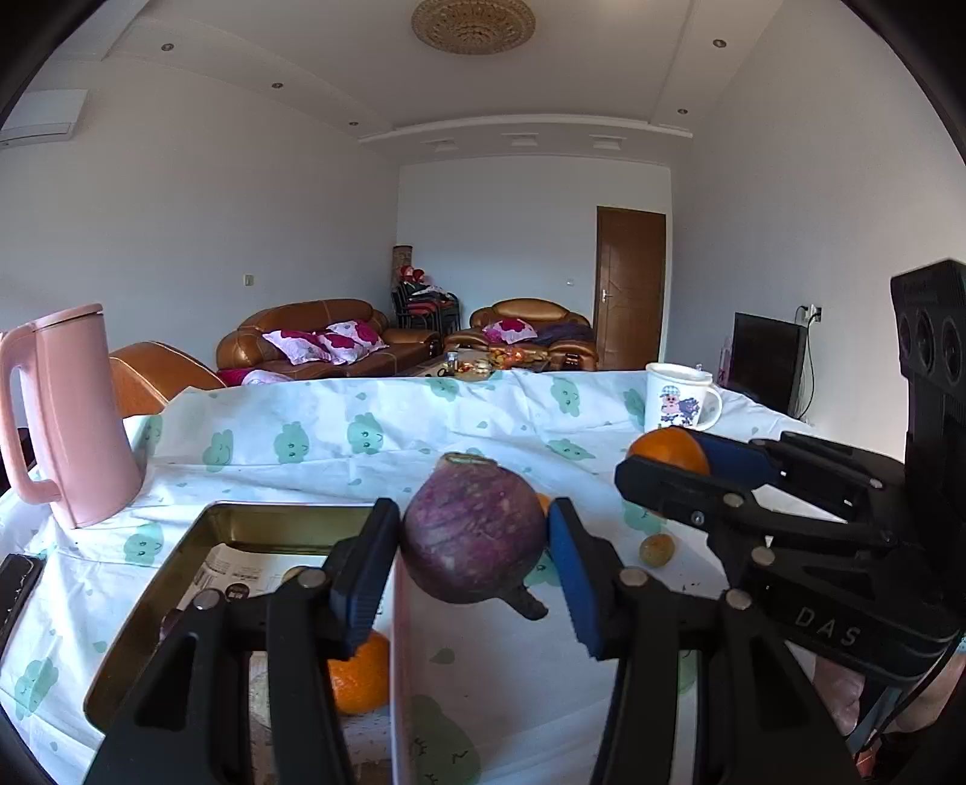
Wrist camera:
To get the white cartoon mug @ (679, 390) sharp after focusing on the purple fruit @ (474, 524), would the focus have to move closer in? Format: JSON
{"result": "no"}
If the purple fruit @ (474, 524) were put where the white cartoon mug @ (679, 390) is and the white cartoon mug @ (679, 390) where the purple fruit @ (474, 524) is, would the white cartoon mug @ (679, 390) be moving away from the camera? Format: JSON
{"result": "no"}
